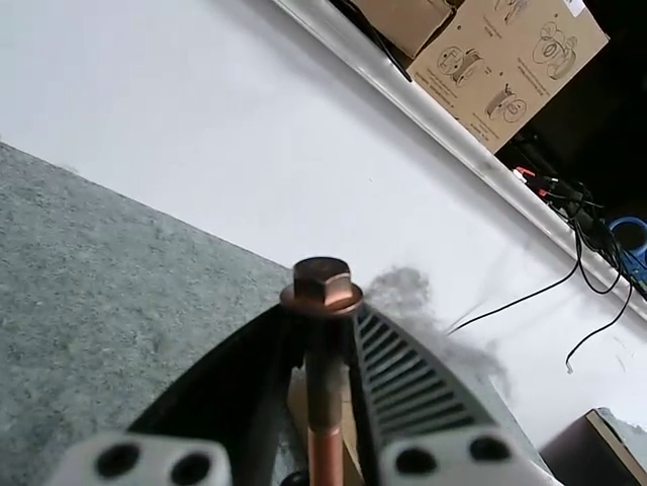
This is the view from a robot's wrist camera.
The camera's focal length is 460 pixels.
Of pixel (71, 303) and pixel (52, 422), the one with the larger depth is pixel (71, 303).
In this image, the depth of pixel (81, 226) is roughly 365 millimetres.
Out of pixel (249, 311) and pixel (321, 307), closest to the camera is pixel (321, 307).
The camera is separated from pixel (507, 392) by 853 millimetres.
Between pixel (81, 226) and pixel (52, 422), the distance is 176 millimetres.
